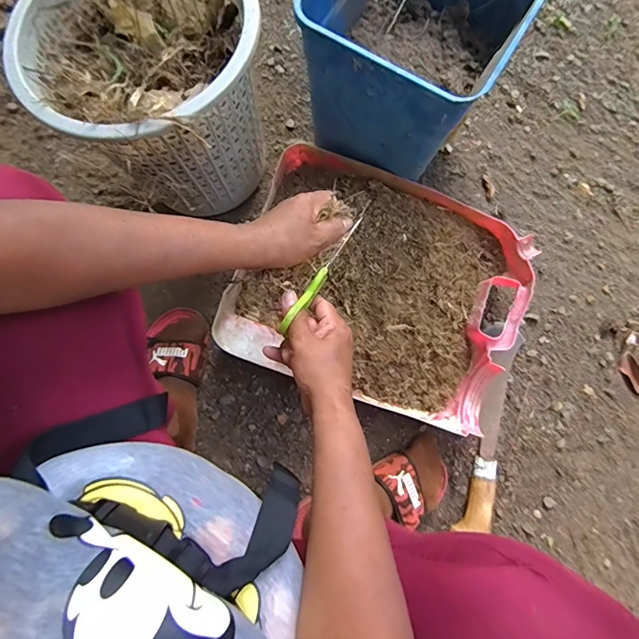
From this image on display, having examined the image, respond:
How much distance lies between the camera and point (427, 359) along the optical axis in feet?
2.166

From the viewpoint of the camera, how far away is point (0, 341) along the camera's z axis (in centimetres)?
33.2

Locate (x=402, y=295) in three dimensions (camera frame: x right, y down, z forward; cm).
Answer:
(12.8, -3.7, 64.6)

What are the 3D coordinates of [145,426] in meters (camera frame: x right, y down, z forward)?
(-0.169, 0.104, 0.419)

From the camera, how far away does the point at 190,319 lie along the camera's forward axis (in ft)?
2.337

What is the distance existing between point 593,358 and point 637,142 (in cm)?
45.6

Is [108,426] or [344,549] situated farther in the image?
[108,426]

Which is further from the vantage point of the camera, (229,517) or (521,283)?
(521,283)

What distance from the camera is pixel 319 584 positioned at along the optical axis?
12.52 inches

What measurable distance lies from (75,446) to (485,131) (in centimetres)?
82.9

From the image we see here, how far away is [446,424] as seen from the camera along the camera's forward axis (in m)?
0.656

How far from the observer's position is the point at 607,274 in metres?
0.761

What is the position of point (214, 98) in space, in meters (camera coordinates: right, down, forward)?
(-0.115, -0.243, 0.465)

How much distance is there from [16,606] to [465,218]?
26.87 inches

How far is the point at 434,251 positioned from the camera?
0.659m

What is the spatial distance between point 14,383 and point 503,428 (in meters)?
0.667

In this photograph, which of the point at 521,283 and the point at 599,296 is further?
the point at 599,296

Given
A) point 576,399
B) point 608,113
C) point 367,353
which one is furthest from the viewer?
point 608,113

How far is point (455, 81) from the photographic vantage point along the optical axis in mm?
556

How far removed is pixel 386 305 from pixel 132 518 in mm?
440

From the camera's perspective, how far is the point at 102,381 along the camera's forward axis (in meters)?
0.399

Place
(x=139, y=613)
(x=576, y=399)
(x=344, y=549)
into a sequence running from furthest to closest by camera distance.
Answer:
(x=576, y=399), (x=344, y=549), (x=139, y=613)

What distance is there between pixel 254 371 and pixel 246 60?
0.450m
